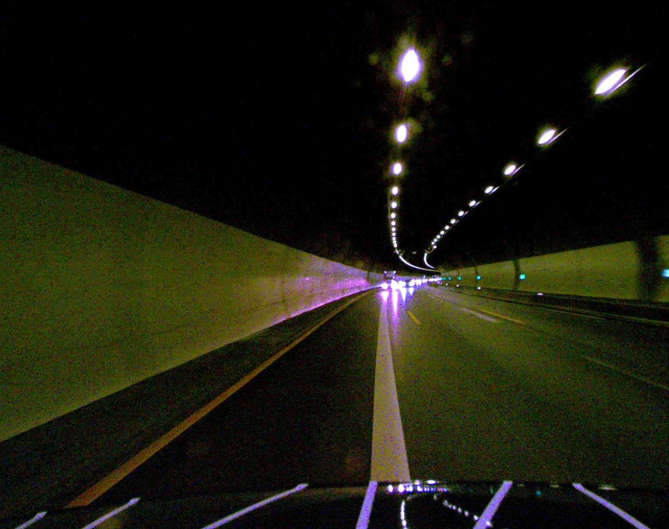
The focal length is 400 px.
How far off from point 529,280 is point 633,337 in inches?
1083

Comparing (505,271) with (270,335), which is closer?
(270,335)

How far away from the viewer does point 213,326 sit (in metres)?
9.69

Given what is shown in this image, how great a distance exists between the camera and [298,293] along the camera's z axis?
19.0m

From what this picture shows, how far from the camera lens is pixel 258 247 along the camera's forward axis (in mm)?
12913

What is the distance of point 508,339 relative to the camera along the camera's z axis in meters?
9.44

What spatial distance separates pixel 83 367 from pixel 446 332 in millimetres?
8576

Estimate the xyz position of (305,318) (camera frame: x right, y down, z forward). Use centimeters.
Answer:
(-115, 234, 1727)

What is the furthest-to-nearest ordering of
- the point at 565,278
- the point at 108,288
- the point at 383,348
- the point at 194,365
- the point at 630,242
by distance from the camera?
the point at 565,278, the point at 630,242, the point at 383,348, the point at 194,365, the point at 108,288

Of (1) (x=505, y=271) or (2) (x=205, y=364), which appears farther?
(1) (x=505, y=271)

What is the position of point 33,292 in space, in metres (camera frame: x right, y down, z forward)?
(-3.49, 0.35, 5.05)

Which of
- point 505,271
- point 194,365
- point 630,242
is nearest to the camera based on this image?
point 194,365

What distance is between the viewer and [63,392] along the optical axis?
5.19m

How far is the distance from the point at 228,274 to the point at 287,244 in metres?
5.61

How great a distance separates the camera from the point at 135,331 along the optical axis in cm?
687

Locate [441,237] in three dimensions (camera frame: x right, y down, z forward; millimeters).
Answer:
(16981, -4058, 60936)

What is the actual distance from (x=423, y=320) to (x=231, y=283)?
7025 mm

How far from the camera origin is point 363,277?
196 feet

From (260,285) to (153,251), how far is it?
6.34 meters

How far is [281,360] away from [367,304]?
17.1m

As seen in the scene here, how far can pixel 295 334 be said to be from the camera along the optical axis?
1191cm

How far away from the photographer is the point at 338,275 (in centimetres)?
3357
